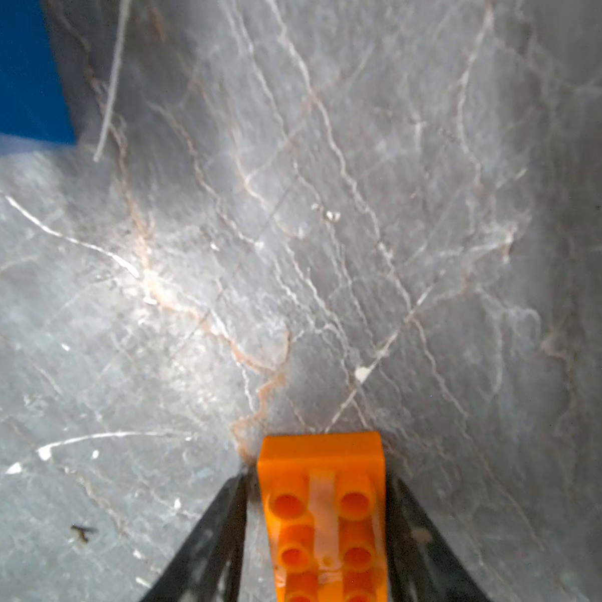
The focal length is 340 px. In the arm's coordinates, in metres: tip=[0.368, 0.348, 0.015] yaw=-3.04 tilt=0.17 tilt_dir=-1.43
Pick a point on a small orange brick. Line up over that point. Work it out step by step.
Small orange brick: pixel (325, 520)
Going straight down, the gripper lands at: (321, 494)
Error right in the image ≈ 0.001 m
Error up in the image ≈ 0.000 m
Image right, in the arm's axes = (cos(yaw), sin(yaw)) = (cos(-3.04), sin(-3.04)) = (-0.995, -0.101)
Image up, in the arm's axes = (-sin(yaw), cos(yaw)) = (0.101, -0.995)
Move = error right × image right + error up × image up = 0.001 × (-0.995, -0.101) + 0.000 × (0.101, -0.995) = (-0.001, 0.000) m
New position = tip + move = (0.368, 0.348) + (-0.001, 0.000) = (0.367, 0.348) m
Length of the move = √((-0.001)² + 0.000²) = 0.001 m
Already lined up (within 0.02 m)? 0.001 < 0.02, so yes
